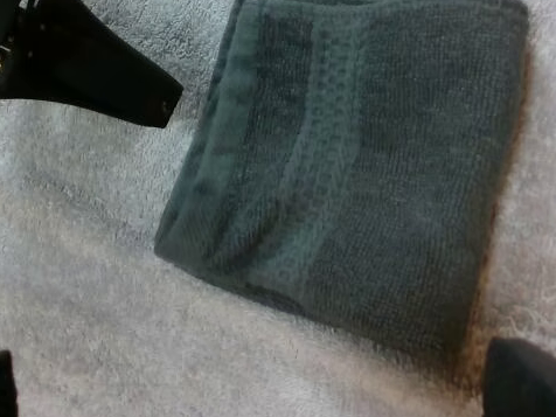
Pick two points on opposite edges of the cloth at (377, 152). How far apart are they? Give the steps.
Physical size ≈ 14.1 cm
Edge pixels: (205, 107), (498, 185)
Size in pixels = sqrt((498 - 205)^2 + (185 - 107)^2) = 303 px
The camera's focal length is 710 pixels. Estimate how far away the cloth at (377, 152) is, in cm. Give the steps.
Distance from the camera = focal length * physical size / size in pixels = 710 * 14.1 / 303 = 33.0 cm
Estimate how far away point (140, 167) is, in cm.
37.4
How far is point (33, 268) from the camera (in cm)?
39.5
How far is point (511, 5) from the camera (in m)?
0.298
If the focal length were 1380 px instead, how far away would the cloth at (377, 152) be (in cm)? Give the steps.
Distance from the camera = focal length * physical size / size in pixels = 1380 * 14.1 / 303 = 64.2 cm
